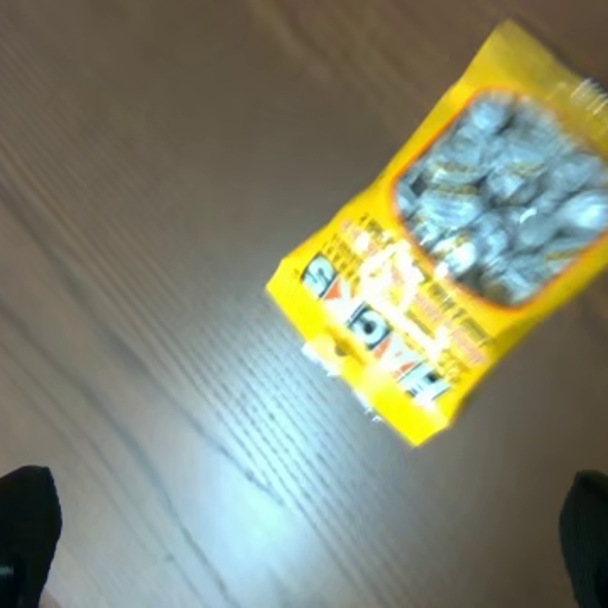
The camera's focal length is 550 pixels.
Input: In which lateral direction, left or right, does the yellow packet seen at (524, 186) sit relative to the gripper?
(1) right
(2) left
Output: 1
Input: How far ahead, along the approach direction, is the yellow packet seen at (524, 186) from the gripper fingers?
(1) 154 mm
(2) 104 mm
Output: 1
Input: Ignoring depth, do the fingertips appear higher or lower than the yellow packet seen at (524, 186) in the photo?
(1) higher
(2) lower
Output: 2
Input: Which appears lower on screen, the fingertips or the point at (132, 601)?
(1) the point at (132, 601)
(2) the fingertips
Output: 1
